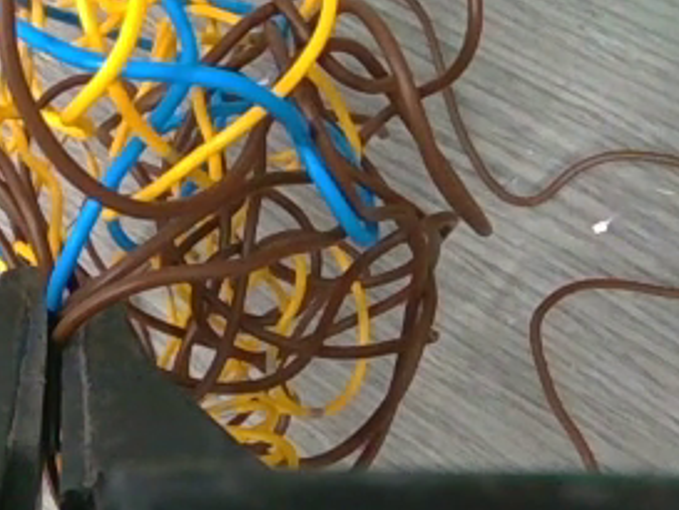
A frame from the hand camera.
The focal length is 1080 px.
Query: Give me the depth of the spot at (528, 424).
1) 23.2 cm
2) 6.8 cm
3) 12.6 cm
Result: 1
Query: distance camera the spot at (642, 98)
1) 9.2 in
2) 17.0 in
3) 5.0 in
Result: 1
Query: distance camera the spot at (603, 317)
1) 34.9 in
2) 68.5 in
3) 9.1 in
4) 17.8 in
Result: 3
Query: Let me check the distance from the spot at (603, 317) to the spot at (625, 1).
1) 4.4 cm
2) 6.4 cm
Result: 2
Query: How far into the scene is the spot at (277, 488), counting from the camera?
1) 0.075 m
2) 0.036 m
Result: 2
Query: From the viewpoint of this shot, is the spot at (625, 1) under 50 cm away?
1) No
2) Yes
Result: 2
